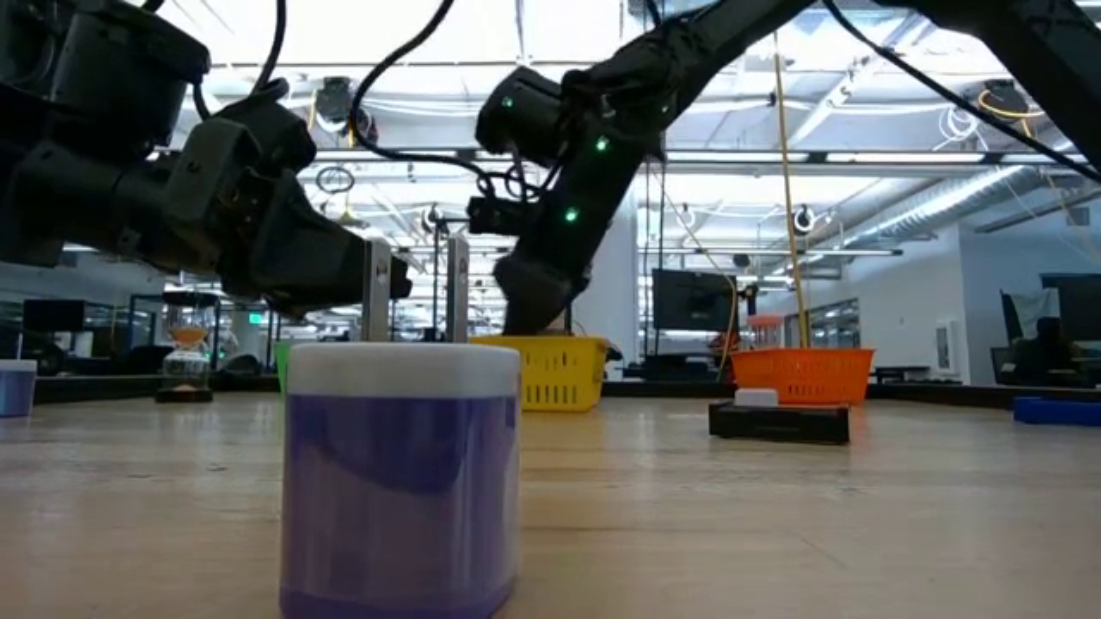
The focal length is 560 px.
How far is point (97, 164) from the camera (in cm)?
29.9
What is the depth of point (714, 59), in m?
0.44
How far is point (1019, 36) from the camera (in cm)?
40.4
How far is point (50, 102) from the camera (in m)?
0.30
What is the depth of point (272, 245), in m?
0.29
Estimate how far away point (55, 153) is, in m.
0.30
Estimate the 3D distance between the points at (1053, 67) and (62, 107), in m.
0.62
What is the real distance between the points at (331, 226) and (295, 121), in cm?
7.4
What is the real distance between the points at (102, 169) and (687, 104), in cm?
40.7
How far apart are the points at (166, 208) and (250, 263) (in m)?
0.05
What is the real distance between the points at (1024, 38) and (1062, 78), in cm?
3.8
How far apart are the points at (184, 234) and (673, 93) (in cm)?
34.7
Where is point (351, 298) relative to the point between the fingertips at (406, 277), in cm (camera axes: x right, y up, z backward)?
-3.7, -1.2, -1.1
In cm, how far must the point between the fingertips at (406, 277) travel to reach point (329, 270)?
4.8
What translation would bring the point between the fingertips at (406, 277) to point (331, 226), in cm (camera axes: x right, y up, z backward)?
-3.3, 2.6, 3.2
